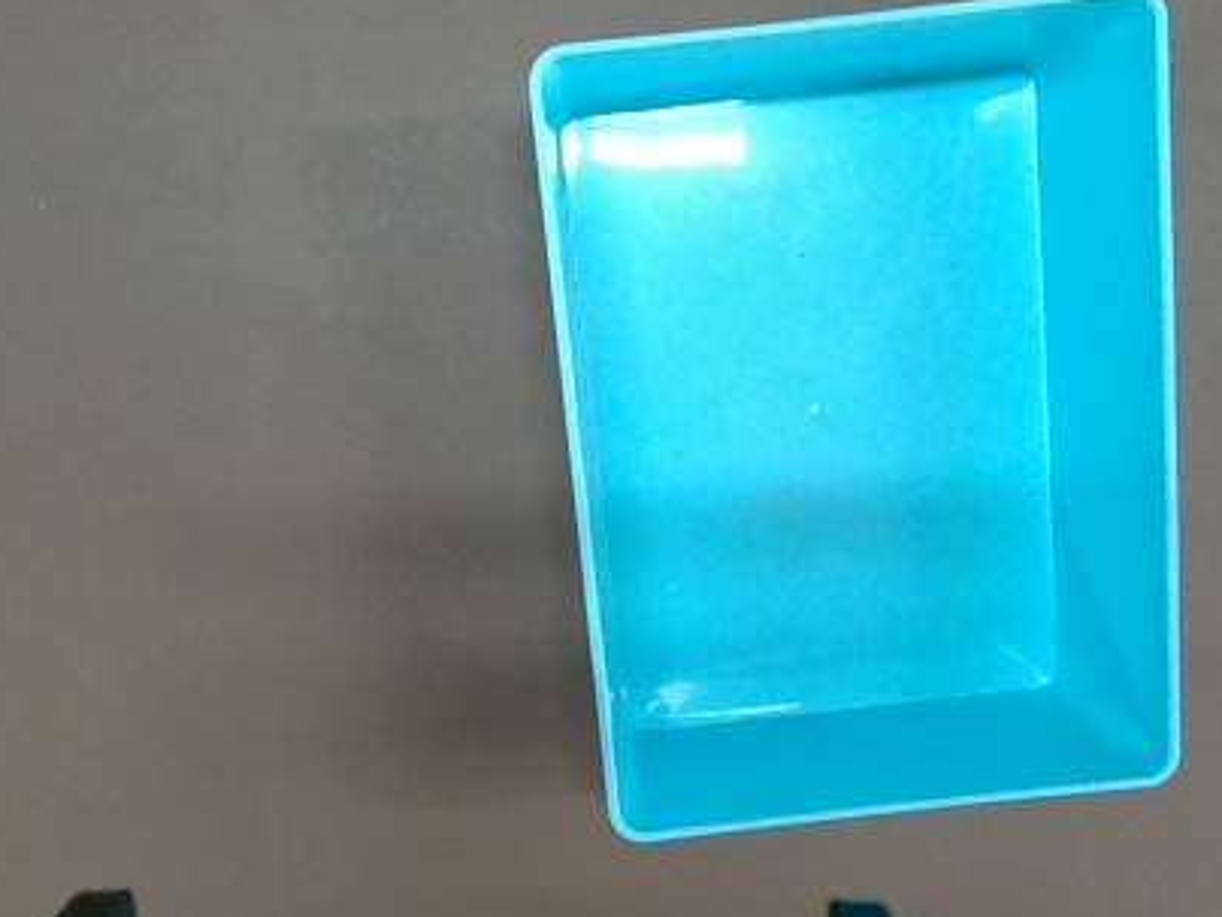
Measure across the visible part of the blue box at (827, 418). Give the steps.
True size ≈ 25.9 cm
Opposite edges: (570, 446), (1172, 381)
Size in the image = √((1172 - 570)² + (446 - 381)²) = 605 px
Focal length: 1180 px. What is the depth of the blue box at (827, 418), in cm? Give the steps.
Depth = focal length · true size / size in the image = 1180 · 25.9 / 605 = 50.5 cm
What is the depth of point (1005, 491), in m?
0.564
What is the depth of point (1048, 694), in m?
0.571
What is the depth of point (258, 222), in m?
0.541
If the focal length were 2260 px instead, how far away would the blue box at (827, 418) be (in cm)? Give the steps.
Depth = focal length · true size / size in the image = 2260 · 25.9 / 605 = 96.8 cm
